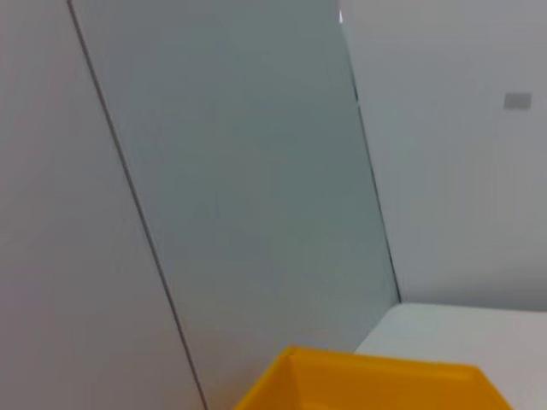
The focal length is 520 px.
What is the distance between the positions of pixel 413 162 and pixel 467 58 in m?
0.154

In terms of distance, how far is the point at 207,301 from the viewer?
0.500 meters

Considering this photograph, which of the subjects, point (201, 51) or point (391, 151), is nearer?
point (201, 51)

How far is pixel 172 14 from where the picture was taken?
18.85 inches

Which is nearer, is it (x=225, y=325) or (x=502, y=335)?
(x=225, y=325)

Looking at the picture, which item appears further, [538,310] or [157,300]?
[538,310]

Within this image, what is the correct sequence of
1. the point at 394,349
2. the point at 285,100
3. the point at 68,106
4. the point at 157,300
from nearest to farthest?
1. the point at 68,106
2. the point at 157,300
3. the point at 285,100
4. the point at 394,349

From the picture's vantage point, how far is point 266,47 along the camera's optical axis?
585mm

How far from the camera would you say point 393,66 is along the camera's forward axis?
709 mm

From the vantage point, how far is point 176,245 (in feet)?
1.553

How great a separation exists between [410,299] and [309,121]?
0.346 meters

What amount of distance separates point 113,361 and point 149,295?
0.198 ft

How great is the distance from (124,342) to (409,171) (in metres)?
0.480

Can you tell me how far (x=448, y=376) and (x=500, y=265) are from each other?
0.354 metres

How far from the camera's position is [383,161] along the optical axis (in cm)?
75.9

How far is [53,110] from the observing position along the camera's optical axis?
0.388 metres

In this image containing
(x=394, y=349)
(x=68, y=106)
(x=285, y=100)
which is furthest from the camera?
(x=394, y=349)

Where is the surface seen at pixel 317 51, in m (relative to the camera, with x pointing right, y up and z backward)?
(0.063, 0.199, -0.666)

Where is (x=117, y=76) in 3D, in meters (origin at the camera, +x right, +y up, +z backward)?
(-0.124, 0.108, -0.431)

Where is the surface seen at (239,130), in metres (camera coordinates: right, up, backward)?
(-0.030, 0.081, -0.545)

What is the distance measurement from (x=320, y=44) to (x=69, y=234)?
418 mm

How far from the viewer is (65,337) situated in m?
0.390

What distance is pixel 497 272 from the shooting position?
742mm
